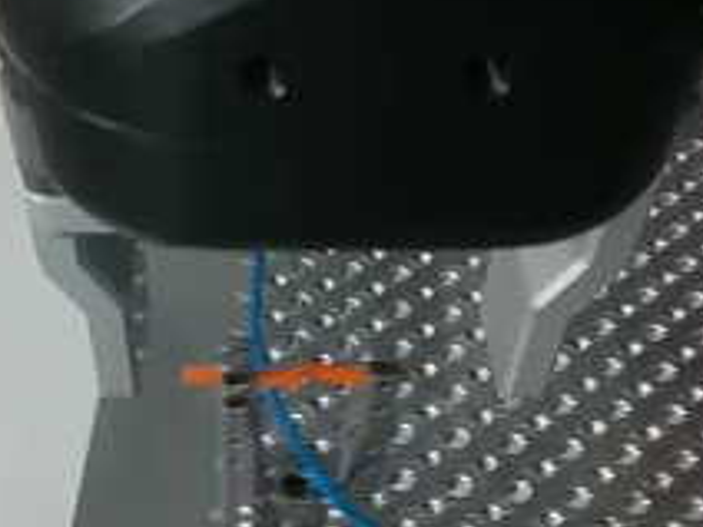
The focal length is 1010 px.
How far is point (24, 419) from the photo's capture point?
0.362 meters

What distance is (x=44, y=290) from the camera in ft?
1.345

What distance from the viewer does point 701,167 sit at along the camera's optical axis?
490mm

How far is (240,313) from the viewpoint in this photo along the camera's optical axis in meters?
0.400

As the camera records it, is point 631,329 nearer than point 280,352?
No

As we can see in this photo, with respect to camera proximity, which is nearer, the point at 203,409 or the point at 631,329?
the point at 203,409

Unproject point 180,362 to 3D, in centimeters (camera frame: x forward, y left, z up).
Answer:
(38.0, 6.5, -3.8)

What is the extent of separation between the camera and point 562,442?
37.4 cm

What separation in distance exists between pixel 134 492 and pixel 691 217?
276 mm

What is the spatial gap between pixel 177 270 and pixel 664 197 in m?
0.222

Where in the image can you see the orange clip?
(286,376)

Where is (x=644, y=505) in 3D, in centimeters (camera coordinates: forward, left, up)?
(36.1, -10.2, -8.5)

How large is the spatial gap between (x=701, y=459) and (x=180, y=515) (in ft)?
0.615

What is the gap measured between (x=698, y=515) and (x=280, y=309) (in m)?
0.169

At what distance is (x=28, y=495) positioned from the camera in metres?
0.340

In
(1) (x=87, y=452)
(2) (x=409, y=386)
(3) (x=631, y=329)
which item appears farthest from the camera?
(3) (x=631, y=329)

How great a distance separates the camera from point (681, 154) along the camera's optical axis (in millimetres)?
496

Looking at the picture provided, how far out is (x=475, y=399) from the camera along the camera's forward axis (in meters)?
0.381
